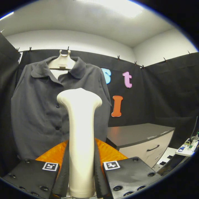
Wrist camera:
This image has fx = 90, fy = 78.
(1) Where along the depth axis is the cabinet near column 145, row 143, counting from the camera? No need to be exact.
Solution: Approx. 37 cm.
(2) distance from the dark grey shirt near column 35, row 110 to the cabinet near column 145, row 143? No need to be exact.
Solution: Approx. 55 cm.
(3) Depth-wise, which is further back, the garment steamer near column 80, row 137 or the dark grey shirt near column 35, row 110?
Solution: The dark grey shirt.
